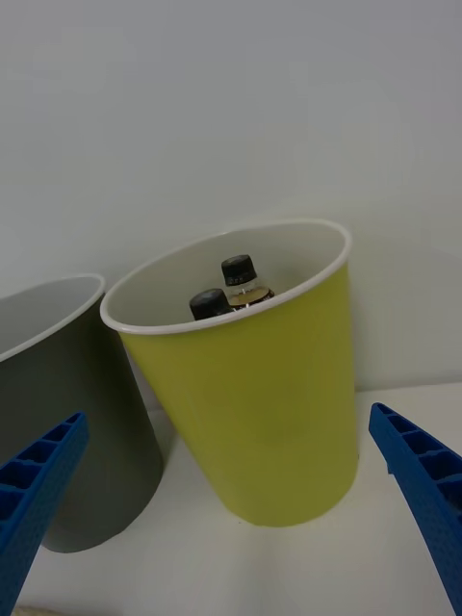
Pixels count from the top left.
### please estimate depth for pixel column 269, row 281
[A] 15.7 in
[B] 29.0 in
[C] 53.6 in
A

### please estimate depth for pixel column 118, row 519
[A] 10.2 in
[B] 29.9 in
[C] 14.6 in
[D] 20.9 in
C

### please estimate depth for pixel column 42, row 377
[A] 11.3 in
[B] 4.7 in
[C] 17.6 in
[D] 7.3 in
A

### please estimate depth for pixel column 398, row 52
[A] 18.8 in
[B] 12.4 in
B

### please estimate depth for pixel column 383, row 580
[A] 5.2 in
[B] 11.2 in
B

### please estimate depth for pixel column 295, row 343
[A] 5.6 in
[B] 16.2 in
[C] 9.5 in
C

